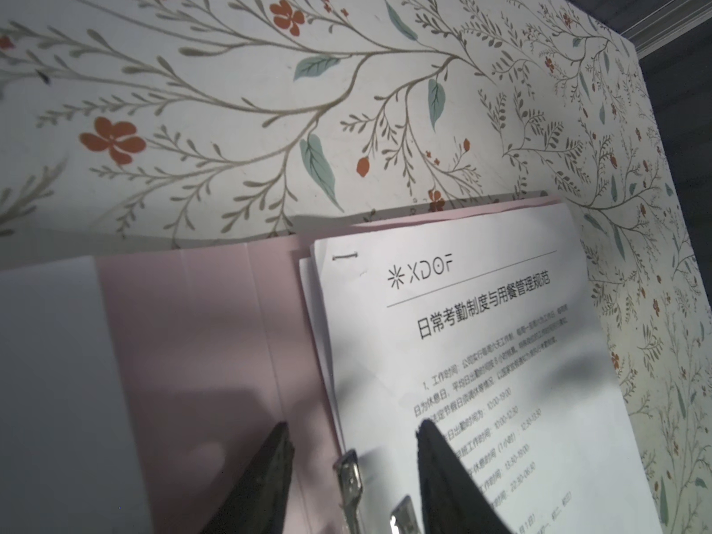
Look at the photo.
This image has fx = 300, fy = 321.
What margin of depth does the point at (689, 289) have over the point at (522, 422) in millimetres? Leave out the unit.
228

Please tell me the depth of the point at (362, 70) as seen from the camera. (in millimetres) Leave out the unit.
151

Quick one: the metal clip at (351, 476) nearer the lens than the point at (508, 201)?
yes

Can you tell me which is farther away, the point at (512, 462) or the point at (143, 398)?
point at (512, 462)

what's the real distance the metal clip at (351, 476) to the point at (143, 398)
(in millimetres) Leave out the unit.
71

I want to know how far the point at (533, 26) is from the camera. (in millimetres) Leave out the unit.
270

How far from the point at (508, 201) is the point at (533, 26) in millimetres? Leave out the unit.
185

